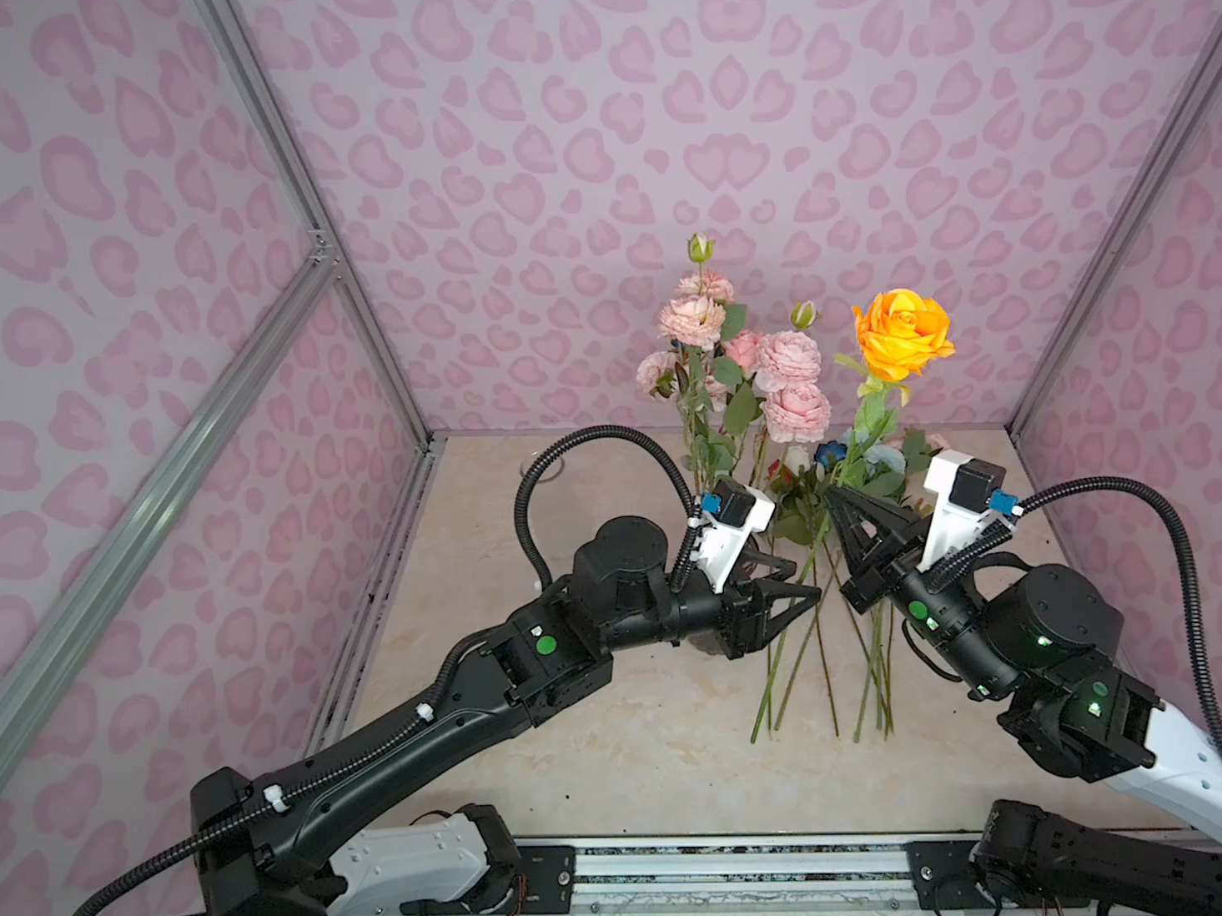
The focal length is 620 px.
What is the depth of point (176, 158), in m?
0.69
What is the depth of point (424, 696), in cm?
45.4
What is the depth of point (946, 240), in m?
0.98
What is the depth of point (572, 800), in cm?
81.0
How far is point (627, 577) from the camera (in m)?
0.47
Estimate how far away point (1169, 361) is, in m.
0.90
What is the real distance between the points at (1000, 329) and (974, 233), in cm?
20.5
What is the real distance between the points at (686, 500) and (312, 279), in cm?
71.4
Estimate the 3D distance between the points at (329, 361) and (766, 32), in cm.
78.8
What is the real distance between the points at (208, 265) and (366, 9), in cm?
36.1
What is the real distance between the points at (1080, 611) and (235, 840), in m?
0.56
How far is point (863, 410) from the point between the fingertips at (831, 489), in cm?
8.7
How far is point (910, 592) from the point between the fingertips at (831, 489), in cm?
11.4
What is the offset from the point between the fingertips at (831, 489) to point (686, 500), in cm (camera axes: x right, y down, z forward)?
-12.9, 0.9, -3.7
